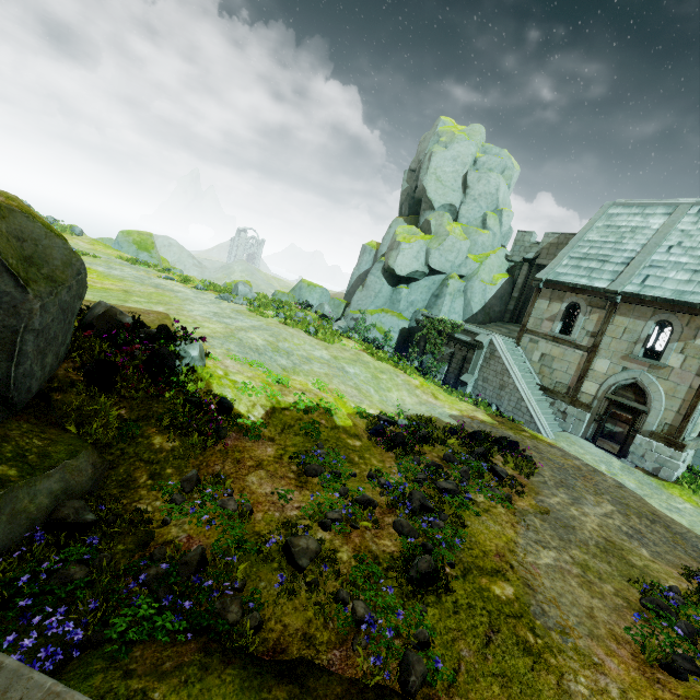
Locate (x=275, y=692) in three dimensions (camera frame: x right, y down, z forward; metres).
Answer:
(-0.81, 3.72, 3.79)

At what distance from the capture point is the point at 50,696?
2572mm

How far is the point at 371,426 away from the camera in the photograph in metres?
11.7

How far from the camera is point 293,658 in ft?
14.2

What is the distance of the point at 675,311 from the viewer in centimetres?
1545

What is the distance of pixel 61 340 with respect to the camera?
7027 mm

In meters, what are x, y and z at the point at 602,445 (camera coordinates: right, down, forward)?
(12.58, 4.78, 17.47)

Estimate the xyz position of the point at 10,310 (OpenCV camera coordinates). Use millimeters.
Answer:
(-5594, -658, 5766)

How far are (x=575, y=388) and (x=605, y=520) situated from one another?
31.6ft

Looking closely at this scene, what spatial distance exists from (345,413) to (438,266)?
17.3m

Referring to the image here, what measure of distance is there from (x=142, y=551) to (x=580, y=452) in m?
17.5

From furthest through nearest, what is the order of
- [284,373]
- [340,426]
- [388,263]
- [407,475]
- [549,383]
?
[388,263] > [549,383] > [284,373] > [340,426] > [407,475]

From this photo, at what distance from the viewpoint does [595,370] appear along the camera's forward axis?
701 inches

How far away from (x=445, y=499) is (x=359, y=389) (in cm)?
665

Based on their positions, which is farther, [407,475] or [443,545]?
[407,475]

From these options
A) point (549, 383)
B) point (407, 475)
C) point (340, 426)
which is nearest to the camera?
point (407, 475)

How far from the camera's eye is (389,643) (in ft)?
15.7

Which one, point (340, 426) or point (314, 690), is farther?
point (340, 426)

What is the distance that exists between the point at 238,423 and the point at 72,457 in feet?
11.5

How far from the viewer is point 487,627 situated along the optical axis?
556cm

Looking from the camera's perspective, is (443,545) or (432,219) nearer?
(443,545)

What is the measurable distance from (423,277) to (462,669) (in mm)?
24070

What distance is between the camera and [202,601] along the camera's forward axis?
15.0 ft
